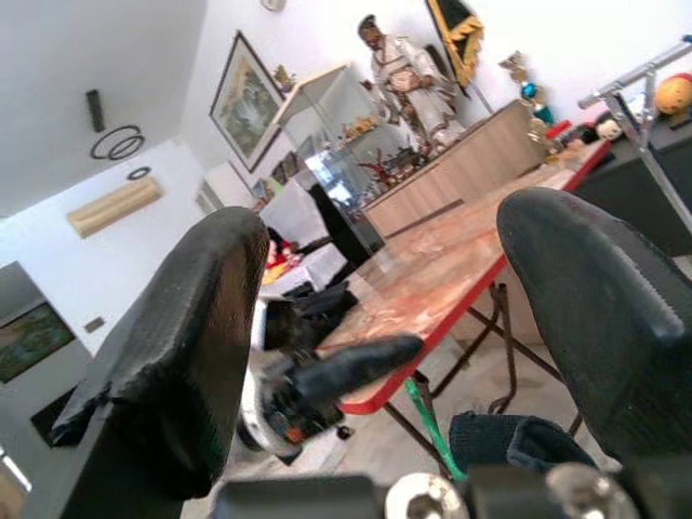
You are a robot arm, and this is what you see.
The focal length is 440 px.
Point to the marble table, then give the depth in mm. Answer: 453,261, 816 mm
